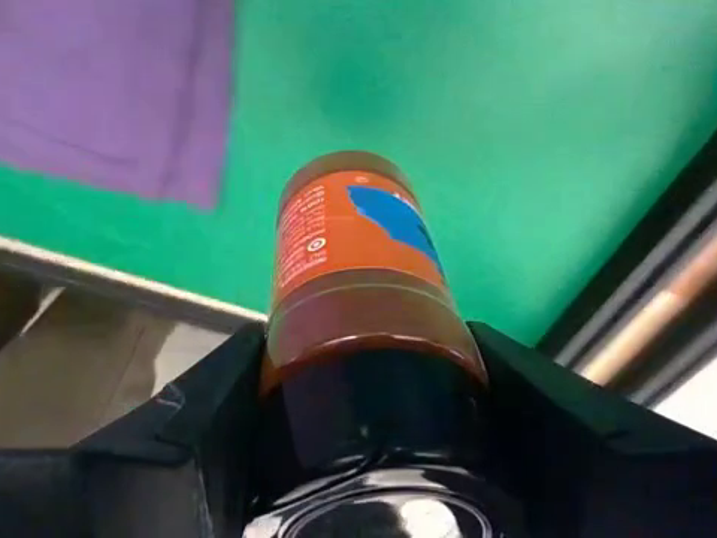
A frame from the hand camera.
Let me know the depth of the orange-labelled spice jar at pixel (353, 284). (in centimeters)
Depth: 9.3 centimeters.
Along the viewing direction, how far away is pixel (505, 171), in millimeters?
Somewhere near 225 millimeters.
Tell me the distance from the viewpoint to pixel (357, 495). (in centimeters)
Roughly 7.3 centimeters from the viewpoint.
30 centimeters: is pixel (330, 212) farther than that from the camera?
No
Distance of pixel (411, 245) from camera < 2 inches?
No
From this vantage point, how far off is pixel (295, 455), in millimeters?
Roughly 74 millimeters.
